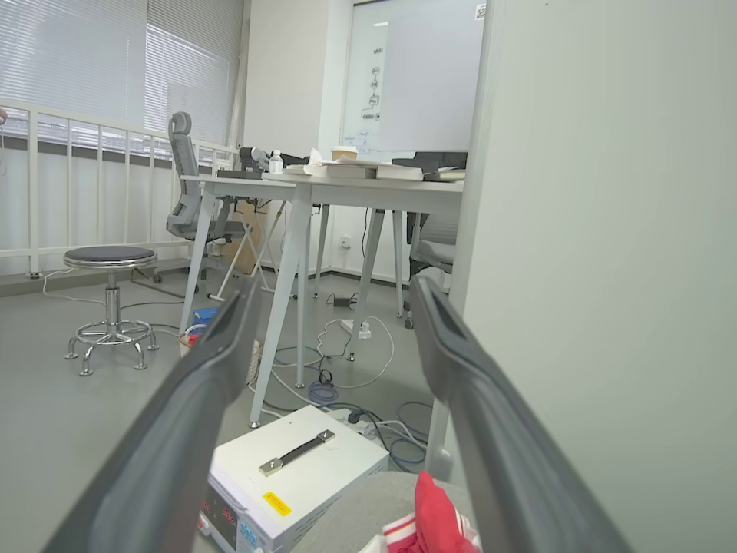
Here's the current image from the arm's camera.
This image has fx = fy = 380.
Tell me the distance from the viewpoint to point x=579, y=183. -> Looking through the camera, point x=579, y=183 is about 23.5 in away.
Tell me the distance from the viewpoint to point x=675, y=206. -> Looking through the camera, point x=675, y=206 is about 21.7 in away.
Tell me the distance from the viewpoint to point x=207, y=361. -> Looking through the camera, point x=207, y=361 is about 3.0 in away.
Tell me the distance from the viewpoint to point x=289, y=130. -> Looking through the camera, point x=289, y=130 is about 110.7 in away.
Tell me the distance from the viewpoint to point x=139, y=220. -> Looking through the camera, point x=139, y=220 is about 103.3 in away.
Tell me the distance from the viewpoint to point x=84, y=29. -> Looking through the camera, point x=84, y=29 is about 79.3 in away.
